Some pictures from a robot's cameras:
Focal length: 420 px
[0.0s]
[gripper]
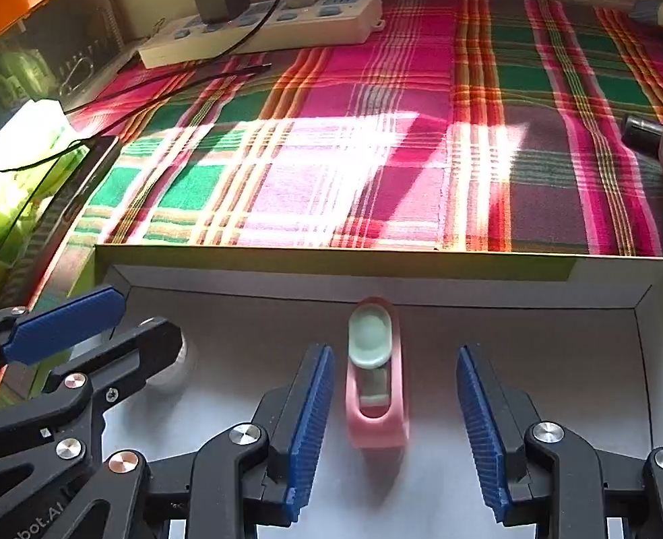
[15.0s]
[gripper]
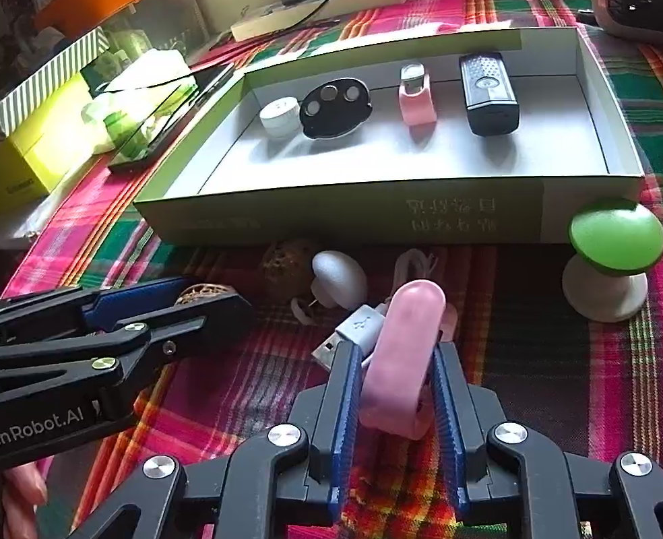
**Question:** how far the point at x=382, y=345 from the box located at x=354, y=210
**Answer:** Around 6.2 centimeters.

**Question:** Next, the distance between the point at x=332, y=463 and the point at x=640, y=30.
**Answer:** Around 34.0 centimeters.

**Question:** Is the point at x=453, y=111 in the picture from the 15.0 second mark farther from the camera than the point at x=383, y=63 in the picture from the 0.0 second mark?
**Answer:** No.

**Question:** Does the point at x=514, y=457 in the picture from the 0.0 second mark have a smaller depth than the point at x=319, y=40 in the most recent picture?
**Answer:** Yes.

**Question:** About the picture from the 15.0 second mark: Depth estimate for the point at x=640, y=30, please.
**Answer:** Around 20.7 centimeters.

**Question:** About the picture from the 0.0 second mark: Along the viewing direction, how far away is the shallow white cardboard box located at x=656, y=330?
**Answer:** Around 11.3 centimeters.

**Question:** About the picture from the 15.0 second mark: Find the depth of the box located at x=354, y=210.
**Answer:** Around 16.4 centimeters.

